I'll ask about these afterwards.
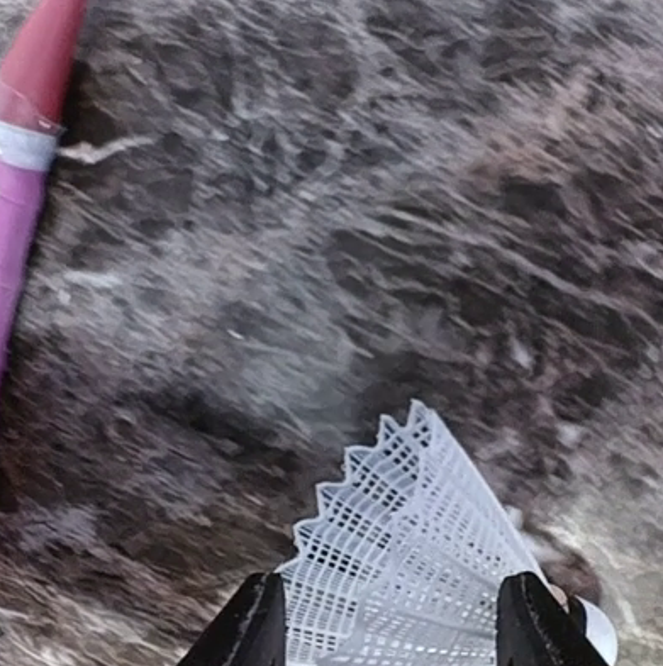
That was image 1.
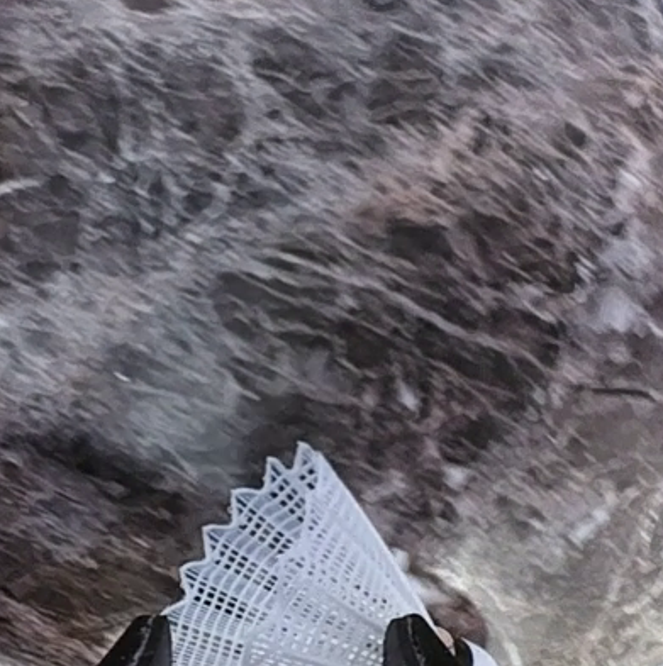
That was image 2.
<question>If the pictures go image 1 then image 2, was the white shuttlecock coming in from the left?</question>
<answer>No</answer>
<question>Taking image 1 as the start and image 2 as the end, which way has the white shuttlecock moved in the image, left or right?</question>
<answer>Left</answer>
